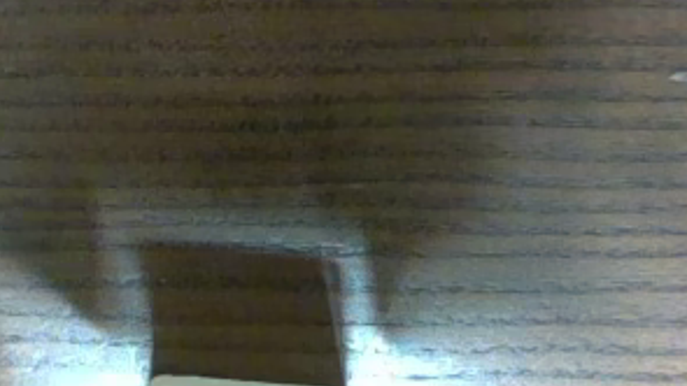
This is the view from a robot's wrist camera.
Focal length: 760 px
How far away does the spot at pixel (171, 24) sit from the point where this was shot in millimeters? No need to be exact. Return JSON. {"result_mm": 95}
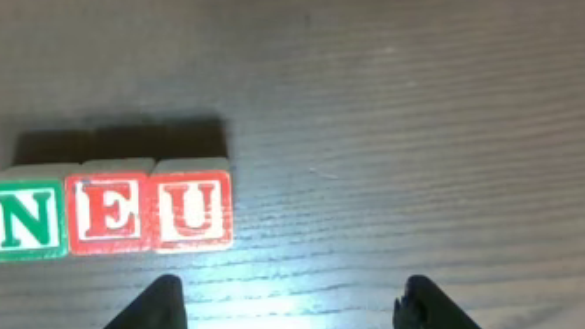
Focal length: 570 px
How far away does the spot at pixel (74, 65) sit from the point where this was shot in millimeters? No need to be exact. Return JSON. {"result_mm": 229}
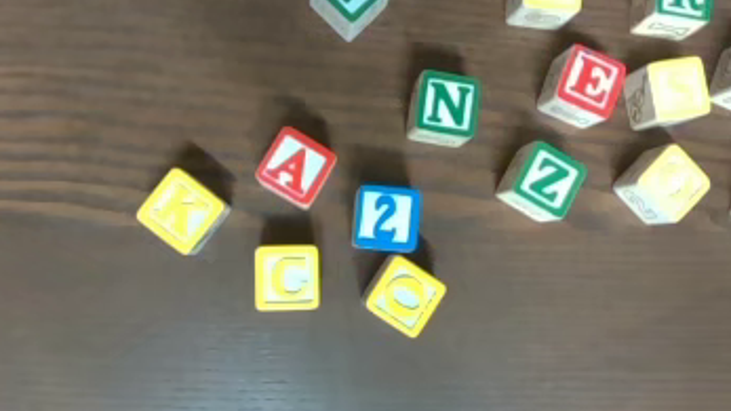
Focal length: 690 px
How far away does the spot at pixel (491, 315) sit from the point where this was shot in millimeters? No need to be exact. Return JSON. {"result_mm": 360}
